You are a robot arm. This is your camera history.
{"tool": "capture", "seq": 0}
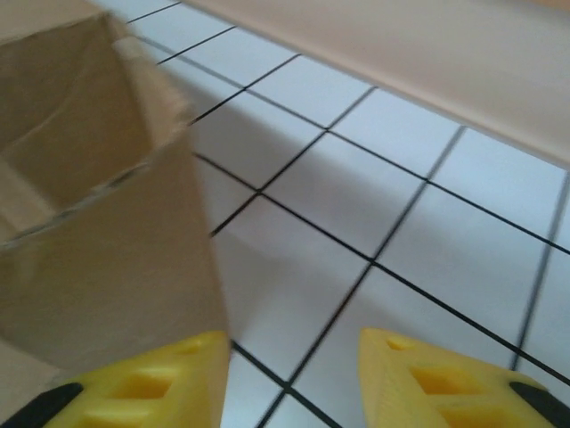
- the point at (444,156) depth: 31.5 centimeters.
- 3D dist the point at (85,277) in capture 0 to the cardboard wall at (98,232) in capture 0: 1.5 centimeters.
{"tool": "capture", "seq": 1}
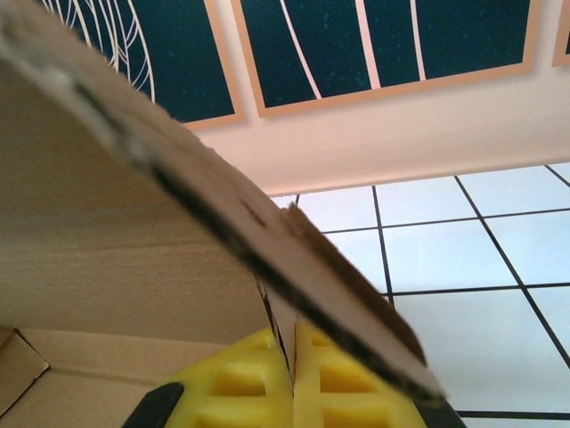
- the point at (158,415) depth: 5.5 centimeters.
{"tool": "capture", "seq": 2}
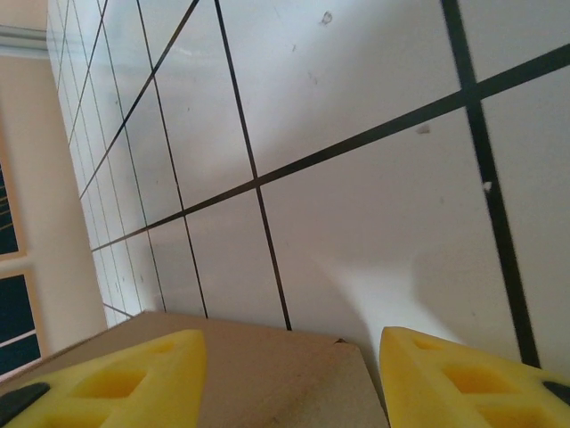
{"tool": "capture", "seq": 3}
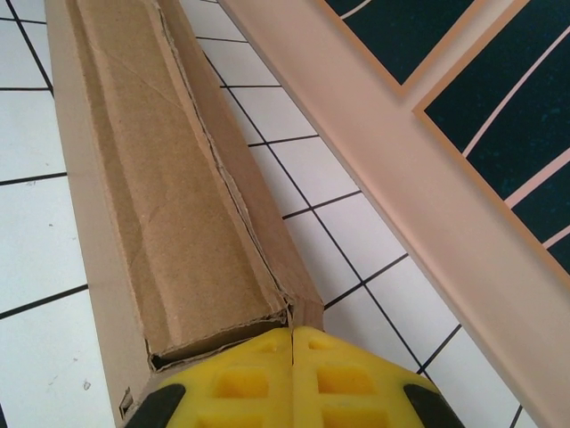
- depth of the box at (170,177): 13.4 centimeters.
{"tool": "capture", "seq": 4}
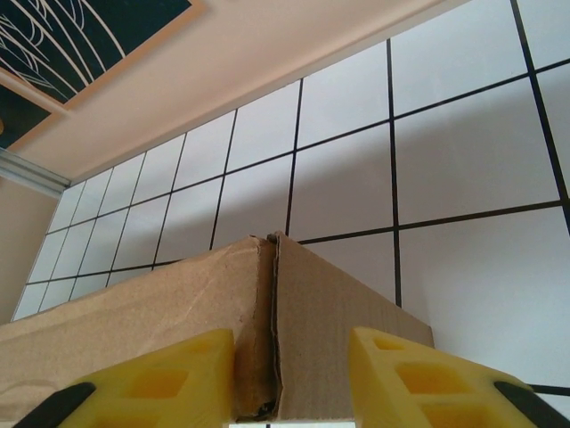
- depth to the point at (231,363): 9.0 centimeters.
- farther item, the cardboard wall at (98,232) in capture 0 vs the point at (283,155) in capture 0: The point at (283,155) in capture 0.
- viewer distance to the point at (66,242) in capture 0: 7.3 centimeters.
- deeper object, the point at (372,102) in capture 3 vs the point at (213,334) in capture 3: The point at (372,102) in capture 3.
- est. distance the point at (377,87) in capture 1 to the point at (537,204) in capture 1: 22.0 centimeters.
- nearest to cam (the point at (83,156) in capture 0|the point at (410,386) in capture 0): The point at (410,386) in capture 0.
